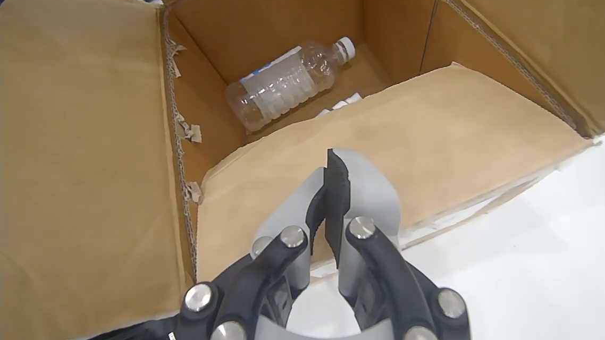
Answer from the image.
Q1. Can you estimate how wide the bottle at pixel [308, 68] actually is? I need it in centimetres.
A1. approximately 6.6 centimetres

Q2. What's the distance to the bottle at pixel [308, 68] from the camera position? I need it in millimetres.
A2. approximately 331 millimetres

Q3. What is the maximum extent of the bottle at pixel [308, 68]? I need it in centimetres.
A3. approximately 18.1 centimetres

